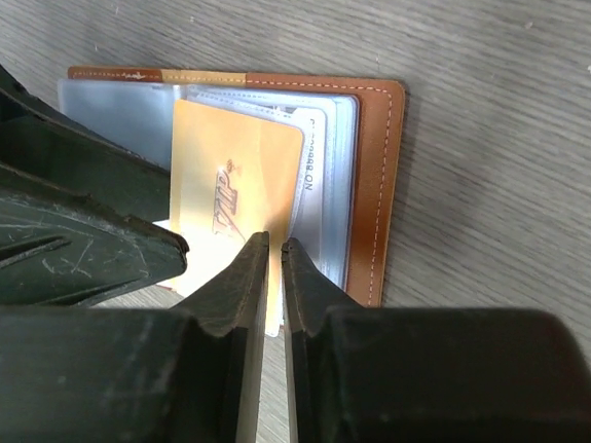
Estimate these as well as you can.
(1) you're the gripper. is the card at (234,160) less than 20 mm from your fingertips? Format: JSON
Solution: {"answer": false}
